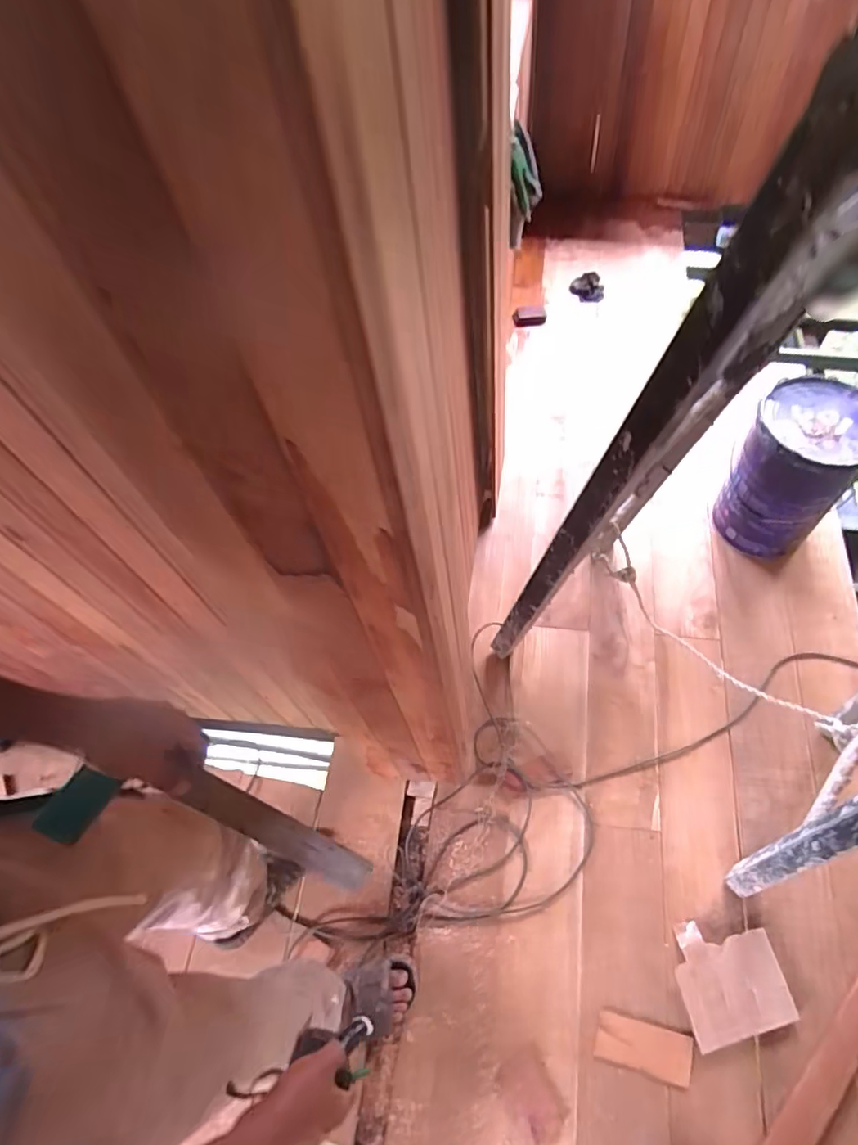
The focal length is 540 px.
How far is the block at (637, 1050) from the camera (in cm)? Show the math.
Opposite edges: (595, 1032), (692, 1065)
Actual size ≈ 19.9 cm
Size in the image = √((692 - 595)² + (1065 - 1032)²) = 102 px
Distance = focal length · actual size / size in the image = 540 · 19.9 / 102 = 105.4 cm
